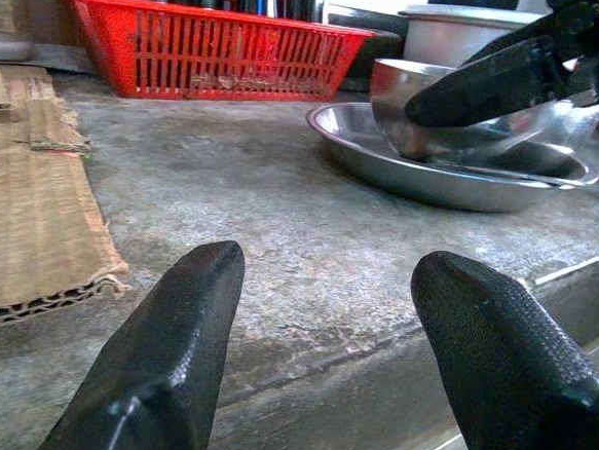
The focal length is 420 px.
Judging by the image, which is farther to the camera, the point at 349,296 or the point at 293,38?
the point at 293,38

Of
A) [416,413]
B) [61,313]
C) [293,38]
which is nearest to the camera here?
[61,313]

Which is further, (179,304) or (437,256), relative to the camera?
(437,256)

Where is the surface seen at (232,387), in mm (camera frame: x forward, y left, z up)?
(111, 18, -43)

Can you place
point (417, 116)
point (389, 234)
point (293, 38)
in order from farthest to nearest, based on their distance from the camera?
point (293, 38) → point (417, 116) → point (389, 234)

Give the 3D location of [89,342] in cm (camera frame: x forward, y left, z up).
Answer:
(11.5, 5.8, -3.2)

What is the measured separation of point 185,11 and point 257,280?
0.29 meters

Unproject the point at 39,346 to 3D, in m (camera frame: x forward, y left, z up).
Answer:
(0.111, 0.069, -0.032)

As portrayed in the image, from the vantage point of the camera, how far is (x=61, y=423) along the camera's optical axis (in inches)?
2.24

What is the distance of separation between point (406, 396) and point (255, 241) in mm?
85

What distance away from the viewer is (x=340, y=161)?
27.2 cm

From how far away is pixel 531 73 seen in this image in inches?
7.55

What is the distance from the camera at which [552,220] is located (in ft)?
0.81

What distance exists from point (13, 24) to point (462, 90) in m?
0.44

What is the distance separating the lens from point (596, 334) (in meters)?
0.27

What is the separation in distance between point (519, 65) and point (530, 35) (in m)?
0.03

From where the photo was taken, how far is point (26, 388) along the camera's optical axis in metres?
0.10

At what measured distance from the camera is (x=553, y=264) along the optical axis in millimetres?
197

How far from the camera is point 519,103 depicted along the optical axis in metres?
0.20

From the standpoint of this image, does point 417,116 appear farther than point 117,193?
Yes

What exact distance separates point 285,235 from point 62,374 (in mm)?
102

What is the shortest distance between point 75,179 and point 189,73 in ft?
0.78

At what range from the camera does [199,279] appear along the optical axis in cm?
7.9
